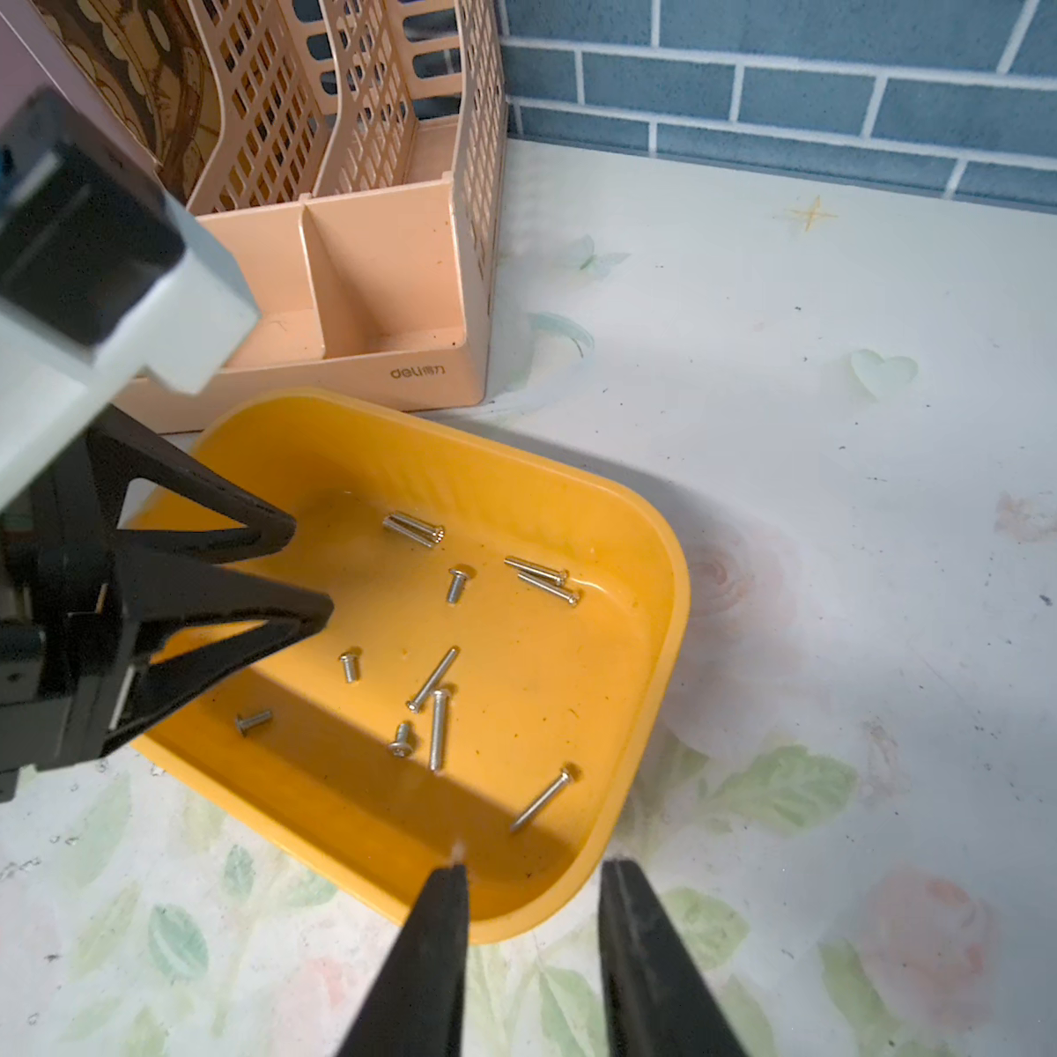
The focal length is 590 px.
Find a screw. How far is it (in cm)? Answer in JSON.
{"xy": [565, 776], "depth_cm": 25.3}
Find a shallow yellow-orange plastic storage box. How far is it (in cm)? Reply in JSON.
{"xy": [559, 676], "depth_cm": 27.9}
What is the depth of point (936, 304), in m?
0.361
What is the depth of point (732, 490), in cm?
31.9
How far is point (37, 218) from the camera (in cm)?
10.3
